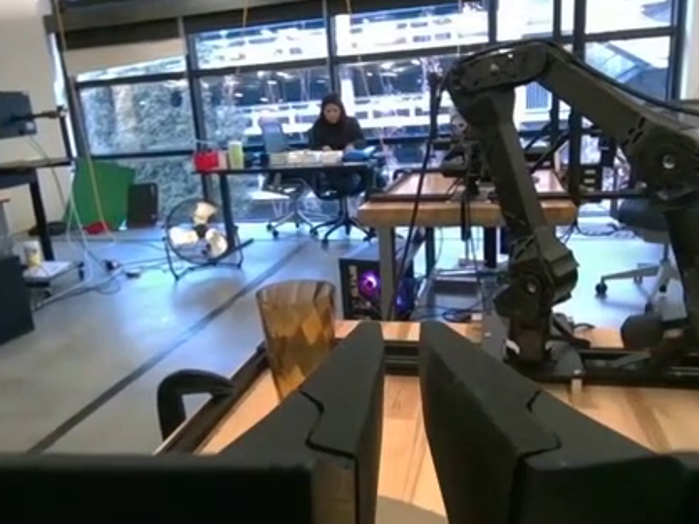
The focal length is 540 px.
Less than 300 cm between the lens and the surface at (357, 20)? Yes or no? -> No.
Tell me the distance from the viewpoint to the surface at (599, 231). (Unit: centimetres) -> Depth: 413.2 cm.
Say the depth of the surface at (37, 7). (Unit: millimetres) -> About 4785 mm from the camera.
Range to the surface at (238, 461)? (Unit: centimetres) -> Approximately 3.6 cm.
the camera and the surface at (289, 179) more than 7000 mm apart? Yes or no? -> No.
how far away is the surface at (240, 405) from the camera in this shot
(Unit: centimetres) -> 68.9 cm from the camera.
